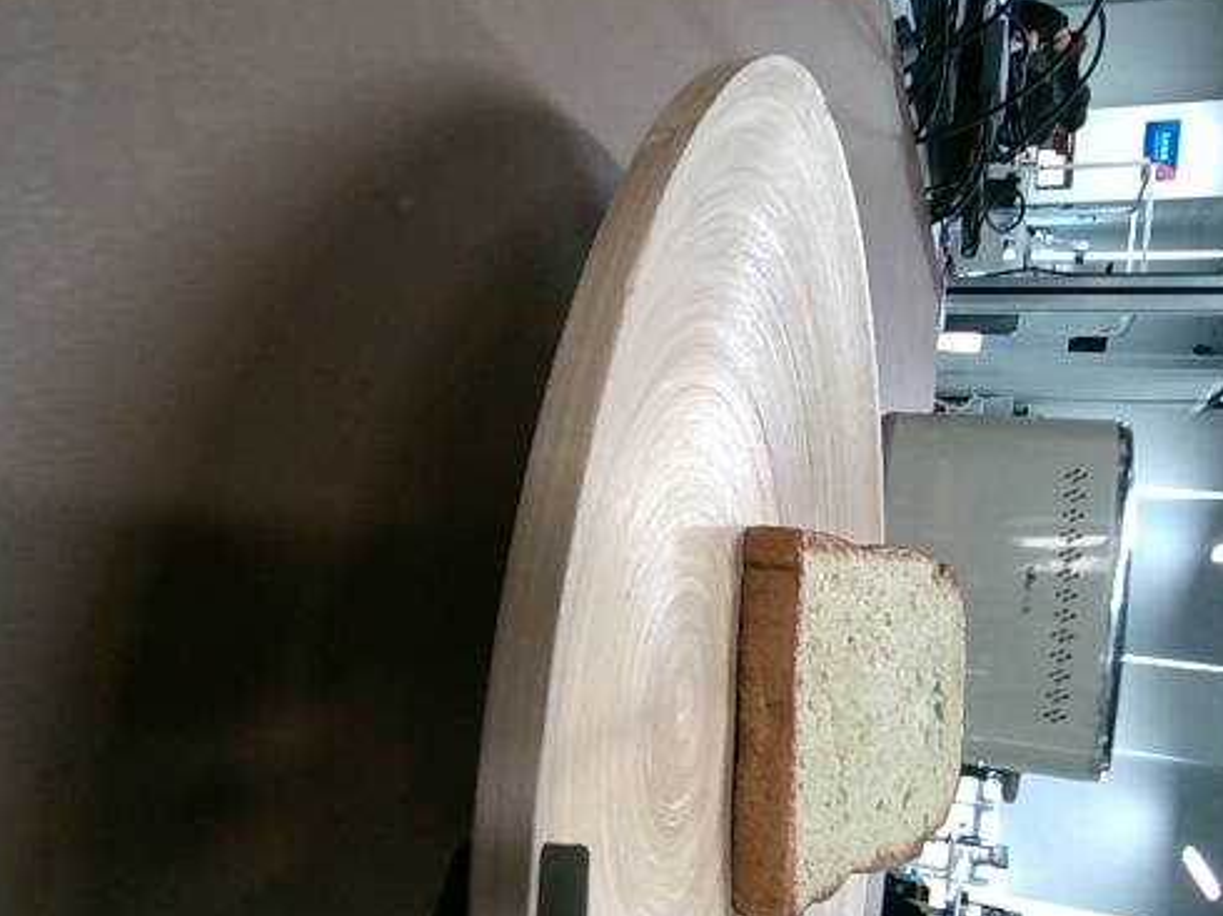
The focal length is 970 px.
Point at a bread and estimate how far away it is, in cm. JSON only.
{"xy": [849, 725], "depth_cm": 29.9}
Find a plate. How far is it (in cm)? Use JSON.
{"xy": [700, 425], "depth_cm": 23.3}
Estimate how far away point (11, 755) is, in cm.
10.8
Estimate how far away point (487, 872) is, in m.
0.108
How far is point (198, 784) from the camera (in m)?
0.134
